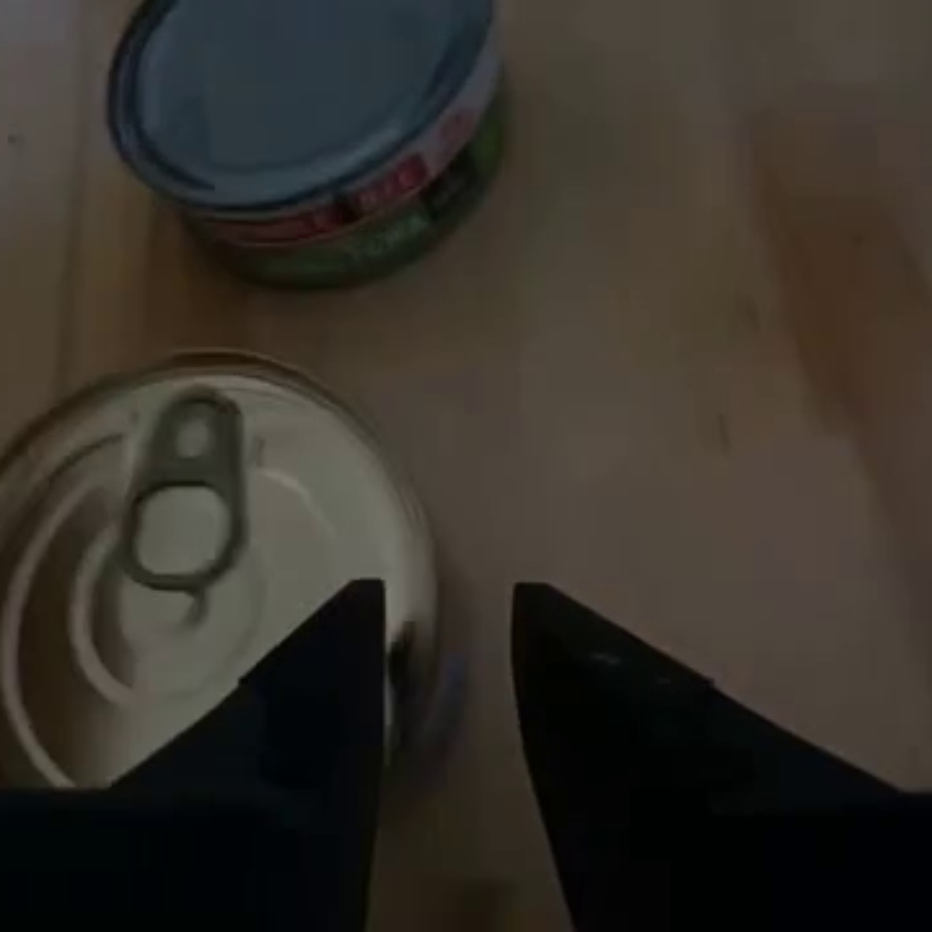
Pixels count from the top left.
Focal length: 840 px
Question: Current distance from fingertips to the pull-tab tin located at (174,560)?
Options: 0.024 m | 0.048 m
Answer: 0.048 m

